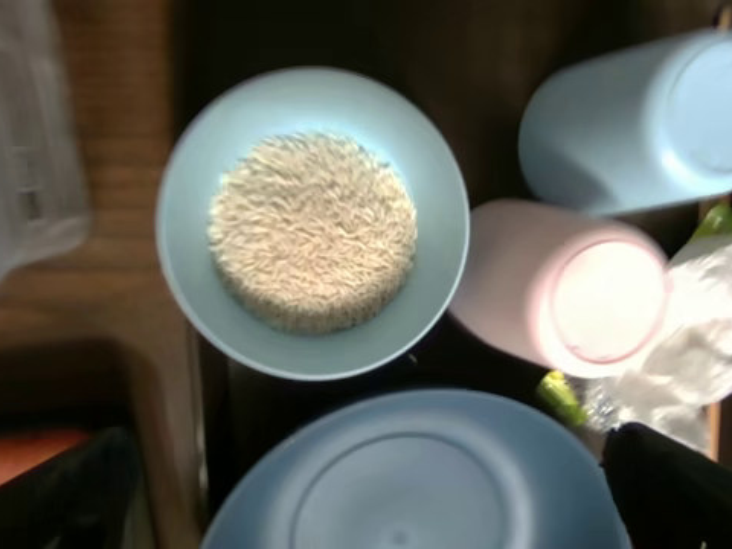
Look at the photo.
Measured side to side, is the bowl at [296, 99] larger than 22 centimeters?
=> Nope.
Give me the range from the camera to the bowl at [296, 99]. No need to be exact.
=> 0.20 meters.
